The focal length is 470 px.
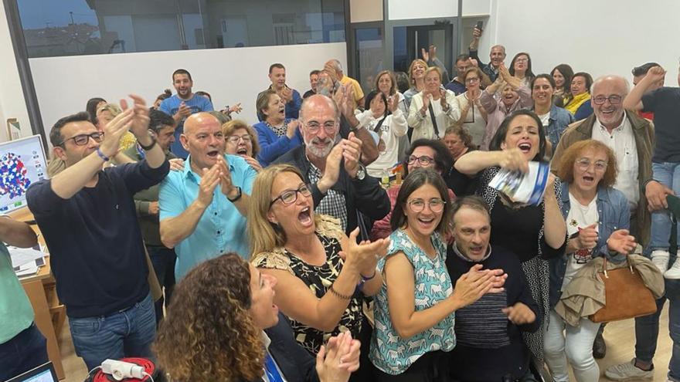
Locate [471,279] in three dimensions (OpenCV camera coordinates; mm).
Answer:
(534, 360, 1910)

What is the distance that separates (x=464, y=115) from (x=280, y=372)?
12.5 ft

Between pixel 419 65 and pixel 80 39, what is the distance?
13.3ft

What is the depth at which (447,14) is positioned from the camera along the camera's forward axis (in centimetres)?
742

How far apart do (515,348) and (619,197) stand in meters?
0.99

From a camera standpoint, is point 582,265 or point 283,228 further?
point 582,265

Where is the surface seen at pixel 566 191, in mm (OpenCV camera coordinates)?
(1200, 4, 2494)

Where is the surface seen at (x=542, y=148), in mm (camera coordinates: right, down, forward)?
(1090, -229, 2543)

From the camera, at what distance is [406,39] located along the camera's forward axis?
741 centimetres

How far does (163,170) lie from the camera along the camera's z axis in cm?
223

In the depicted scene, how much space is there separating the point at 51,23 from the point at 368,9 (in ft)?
14.0

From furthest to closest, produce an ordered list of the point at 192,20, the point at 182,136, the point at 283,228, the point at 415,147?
the point at 192,20 > the point at 415,147 > the point at 182,136 > the point at 283,228

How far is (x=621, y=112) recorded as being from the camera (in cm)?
302

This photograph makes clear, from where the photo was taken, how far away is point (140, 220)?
2.88 m

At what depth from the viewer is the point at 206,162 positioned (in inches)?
93.0

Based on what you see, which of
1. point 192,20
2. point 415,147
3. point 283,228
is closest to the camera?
point 283,228

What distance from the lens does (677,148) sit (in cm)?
288

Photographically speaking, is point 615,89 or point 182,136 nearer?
point 182,136

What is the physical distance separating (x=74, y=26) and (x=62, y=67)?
52cm

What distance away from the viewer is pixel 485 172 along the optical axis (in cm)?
256

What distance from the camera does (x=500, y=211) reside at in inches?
93.4

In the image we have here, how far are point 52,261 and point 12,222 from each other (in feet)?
0.76
